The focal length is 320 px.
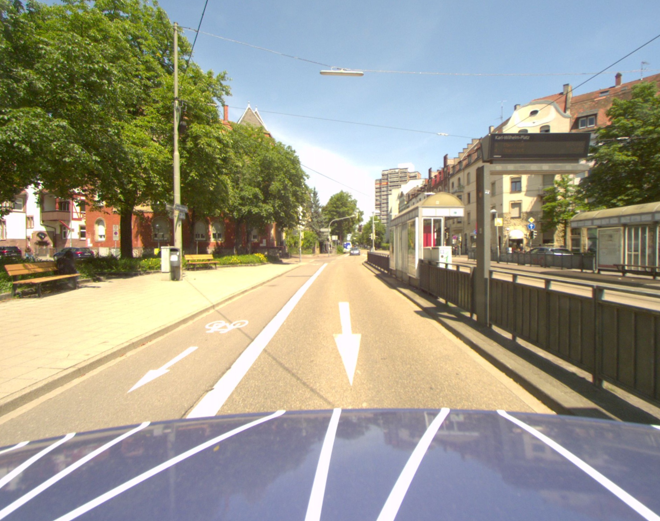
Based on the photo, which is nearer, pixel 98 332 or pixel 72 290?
pixel 98 332

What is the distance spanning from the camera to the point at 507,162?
16.5 feet

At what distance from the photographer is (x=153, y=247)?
35327mm

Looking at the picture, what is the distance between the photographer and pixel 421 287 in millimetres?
9263

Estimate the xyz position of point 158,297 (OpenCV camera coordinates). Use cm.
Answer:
(-511, 110, 972)

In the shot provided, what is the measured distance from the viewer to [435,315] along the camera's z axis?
6.96 metres

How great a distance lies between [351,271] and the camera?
20.3 meters

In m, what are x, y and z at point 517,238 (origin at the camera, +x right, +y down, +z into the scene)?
(25.13, -2.88, 41.92)

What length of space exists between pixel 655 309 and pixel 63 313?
14.0 m

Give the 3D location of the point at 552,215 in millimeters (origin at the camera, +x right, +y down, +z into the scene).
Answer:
(25746, -5190, 35988)

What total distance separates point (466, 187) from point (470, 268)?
37855 millimetres

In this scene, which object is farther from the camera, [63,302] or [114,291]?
[114,291]

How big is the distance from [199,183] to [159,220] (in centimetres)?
1993

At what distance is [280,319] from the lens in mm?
7362

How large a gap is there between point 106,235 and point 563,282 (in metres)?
42.7

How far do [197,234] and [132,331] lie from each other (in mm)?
35597

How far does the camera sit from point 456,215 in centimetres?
949

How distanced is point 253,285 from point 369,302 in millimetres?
5750

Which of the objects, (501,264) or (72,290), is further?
(501,264)

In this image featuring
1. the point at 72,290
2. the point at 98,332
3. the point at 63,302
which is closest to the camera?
the point at 98,332

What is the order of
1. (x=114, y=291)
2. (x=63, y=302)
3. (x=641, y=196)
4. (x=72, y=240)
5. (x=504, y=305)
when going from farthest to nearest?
(x=72, y=240), (x=641, y=196), (x=114, y=291), (x=63, y=302), (x=504, y=305)

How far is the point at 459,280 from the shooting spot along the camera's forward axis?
633 centimetres

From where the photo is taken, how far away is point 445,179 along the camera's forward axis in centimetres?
6612
